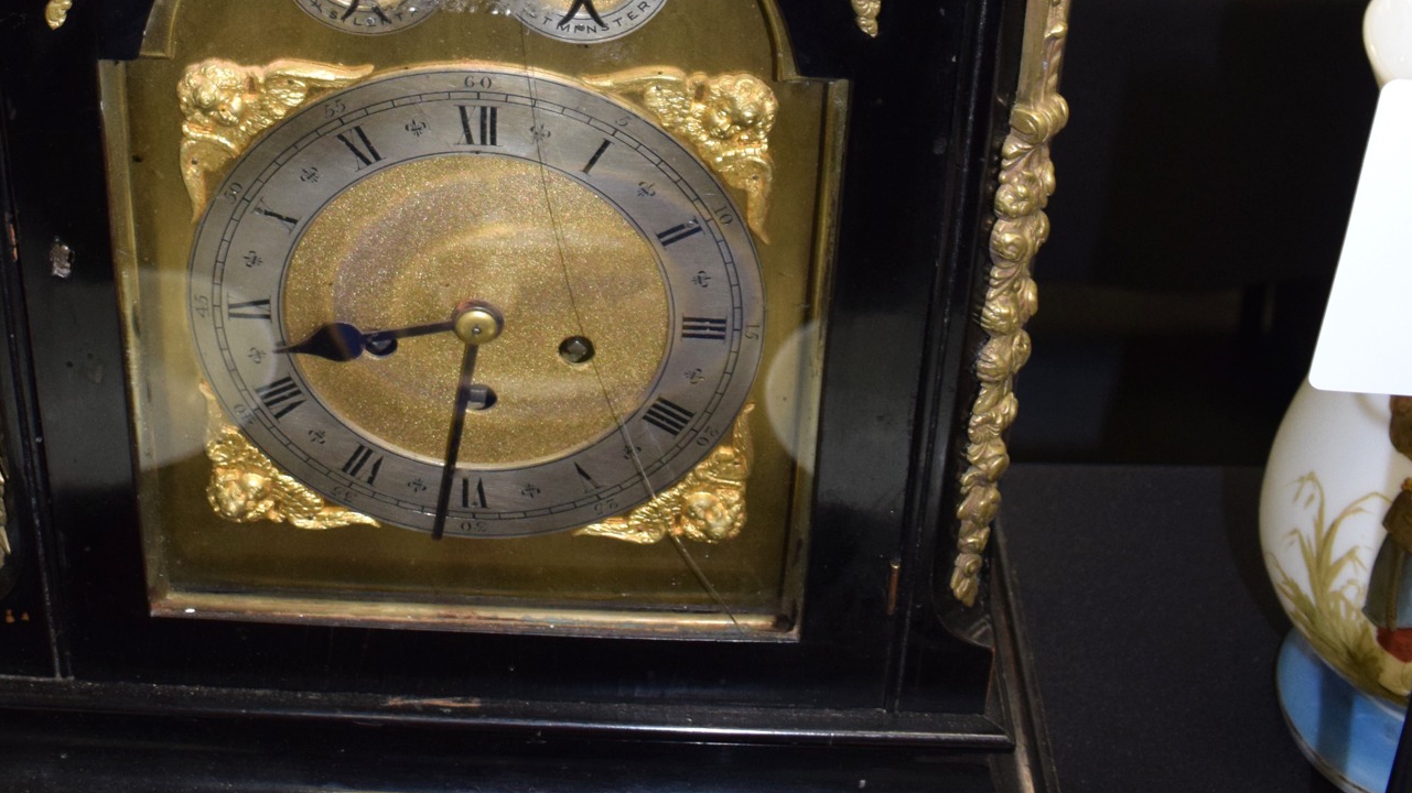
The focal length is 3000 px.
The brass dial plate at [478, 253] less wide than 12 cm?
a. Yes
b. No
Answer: b
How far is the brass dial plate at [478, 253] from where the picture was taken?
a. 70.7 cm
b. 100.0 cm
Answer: b
